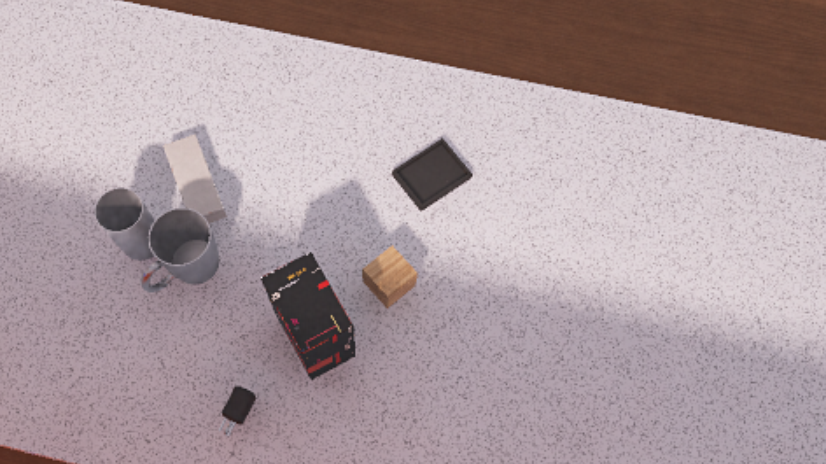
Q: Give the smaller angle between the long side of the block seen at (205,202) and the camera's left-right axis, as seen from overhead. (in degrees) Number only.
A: 67
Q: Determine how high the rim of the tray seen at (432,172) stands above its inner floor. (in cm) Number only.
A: 0.8
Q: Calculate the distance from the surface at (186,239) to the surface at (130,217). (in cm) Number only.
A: 8.1
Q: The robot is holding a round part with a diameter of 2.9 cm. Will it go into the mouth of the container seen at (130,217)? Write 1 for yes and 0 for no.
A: 1
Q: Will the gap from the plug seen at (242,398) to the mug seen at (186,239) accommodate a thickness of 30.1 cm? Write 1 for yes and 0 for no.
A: 0
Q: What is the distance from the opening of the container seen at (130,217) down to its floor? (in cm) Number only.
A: 9.7
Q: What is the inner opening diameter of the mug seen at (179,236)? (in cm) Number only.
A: 7.4
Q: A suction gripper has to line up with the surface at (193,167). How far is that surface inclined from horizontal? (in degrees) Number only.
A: 0
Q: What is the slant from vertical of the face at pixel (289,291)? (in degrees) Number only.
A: 90
